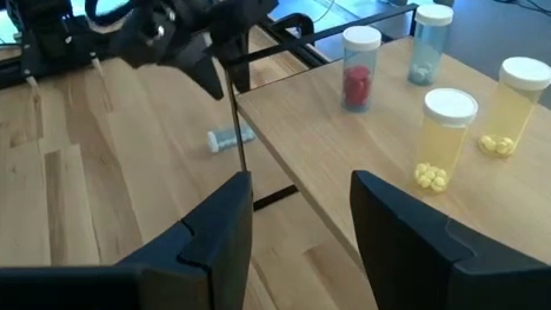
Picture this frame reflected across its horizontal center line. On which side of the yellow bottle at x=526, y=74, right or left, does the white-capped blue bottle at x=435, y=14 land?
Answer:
Left
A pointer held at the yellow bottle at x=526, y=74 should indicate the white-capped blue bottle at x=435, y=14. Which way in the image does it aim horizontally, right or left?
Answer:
Left
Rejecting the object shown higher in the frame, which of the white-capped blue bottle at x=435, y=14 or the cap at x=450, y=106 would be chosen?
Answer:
The cap
